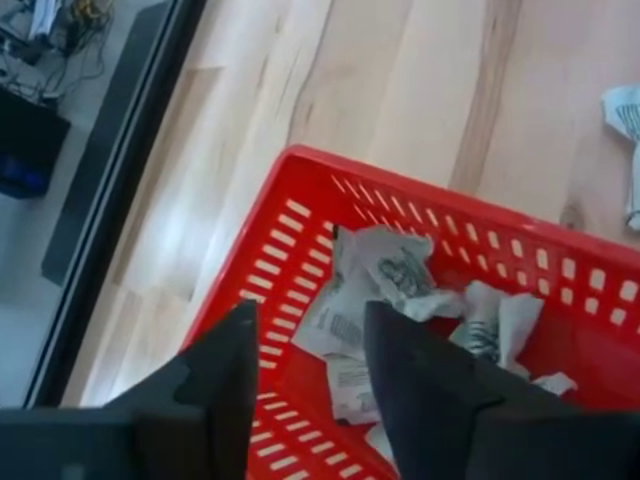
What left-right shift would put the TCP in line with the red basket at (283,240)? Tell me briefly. My estimate is 6 millimeters left.
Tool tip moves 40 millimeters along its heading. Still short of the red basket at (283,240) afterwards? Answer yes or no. yes
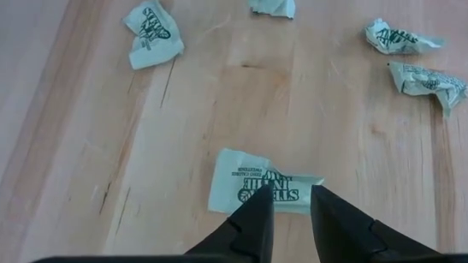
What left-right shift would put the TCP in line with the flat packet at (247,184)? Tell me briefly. My estimate is 23 millimeters left.
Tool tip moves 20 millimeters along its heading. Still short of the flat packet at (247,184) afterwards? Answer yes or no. yes
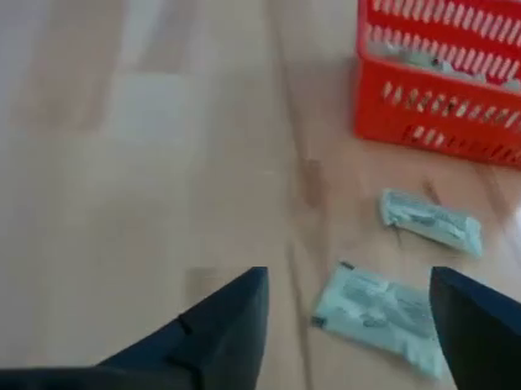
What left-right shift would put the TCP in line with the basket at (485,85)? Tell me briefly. My estimate is 69 millimeters right.
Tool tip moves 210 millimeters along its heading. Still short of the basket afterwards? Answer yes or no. no
